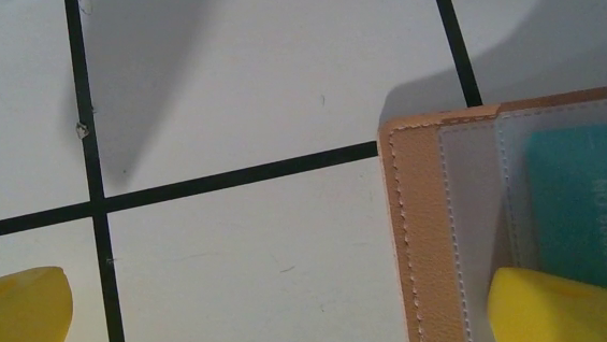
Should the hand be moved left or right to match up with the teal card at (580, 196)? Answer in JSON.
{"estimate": "right"}
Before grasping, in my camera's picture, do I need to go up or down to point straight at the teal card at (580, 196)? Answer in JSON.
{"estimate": "up"}
